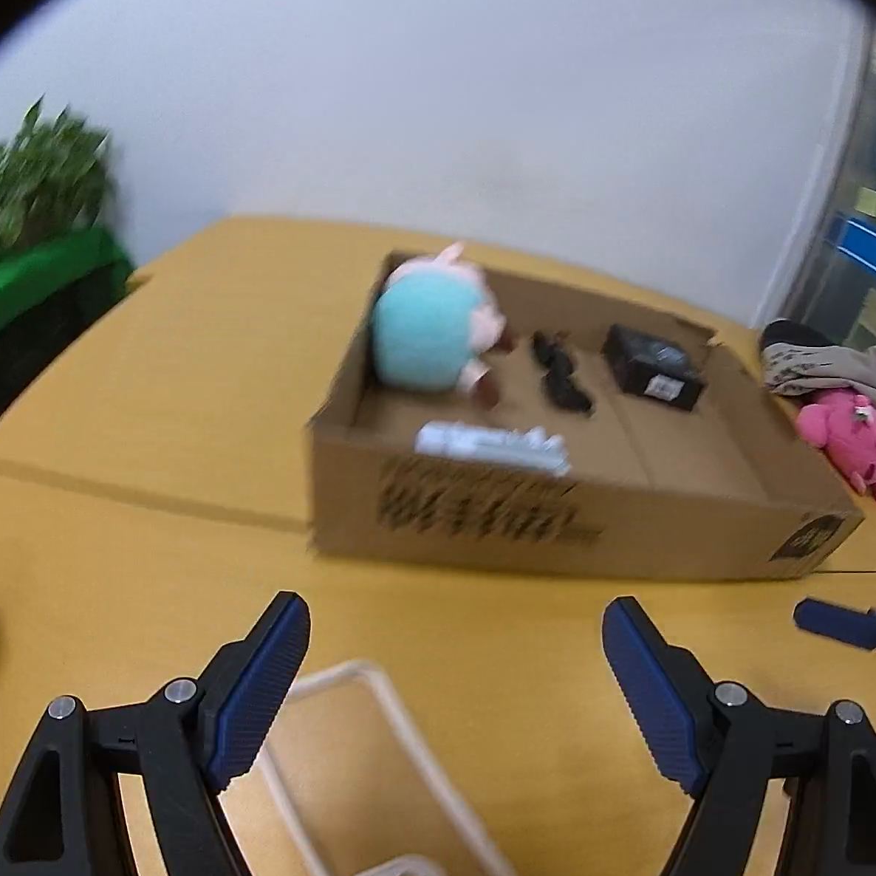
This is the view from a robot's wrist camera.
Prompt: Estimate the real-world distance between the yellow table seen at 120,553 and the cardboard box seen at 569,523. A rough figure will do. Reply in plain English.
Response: Going straight from the yellow table to the cardboard box seen at 569,523 covers 11 inches.

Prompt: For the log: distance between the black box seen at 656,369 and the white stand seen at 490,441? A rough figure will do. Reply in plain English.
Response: The distance of the black box seen at 656,369 from the white stand is about 10 inches.

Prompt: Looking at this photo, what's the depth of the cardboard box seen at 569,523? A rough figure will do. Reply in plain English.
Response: From where the picture was taken, the cardboard box seen at 569,523 is about 10 inches away.

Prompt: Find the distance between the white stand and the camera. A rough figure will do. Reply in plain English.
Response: Seen from the camera, the white stand lies at a depth of 13 inches.

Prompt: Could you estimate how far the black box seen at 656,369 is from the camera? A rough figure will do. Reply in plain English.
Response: Looking through the camera, the black box seen at 656,369 is about 18 inches away.

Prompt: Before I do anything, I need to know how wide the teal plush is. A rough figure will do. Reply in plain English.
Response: The teal plush is roughly 4 inches across.

